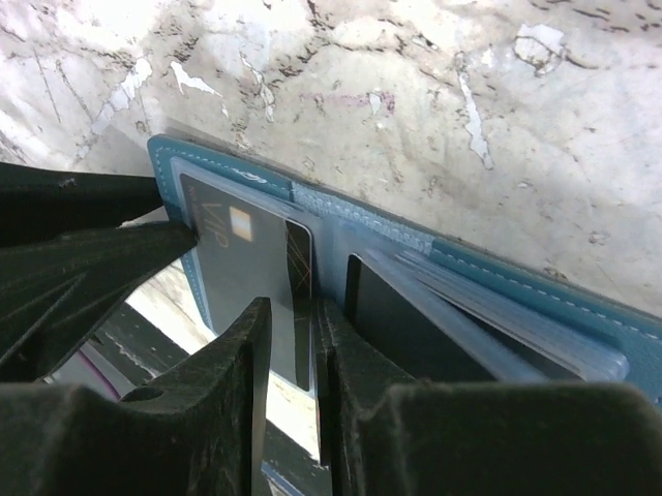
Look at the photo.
Prompt: From the camera, how far is the spot at (193, 22)?
Options: 56 millimetres | 120 millimetres
Response: 120 millimetres

Prompt: Camera-to-spot at (52, 50) range?
Options: 27 millimetres | 50 millimetres | 171 millimetres | 92 millimetres
Response: 171 millimetres

Prompt: which of the spot at (282, 54) and the spot at (208, 180) does the camera see from farther away
Options: the spot at (282, 54) | the spot at (208, 180)
Response: the spot at (208, 180)

Prompt: Which one is farther, camera-wise: the spot at (322, 250) or the spot at (372, 172)?
Options: the spot at (322, 250) | the spot at (372, 172)
Response: the spot at (322, 250)

Prompt: What depth does the camera see the spot at (120, 331) at?
Options: 175 millimetres | 323 millimetres
Response: 323 millimetres

Prompt: Not the pixel distance, the real one: how far is the spot at (322, 250) from the spot at (282, 54)?
Options: 35 millimetres | 55 millimetres | 23 millimetres
Response: 55 millimetres

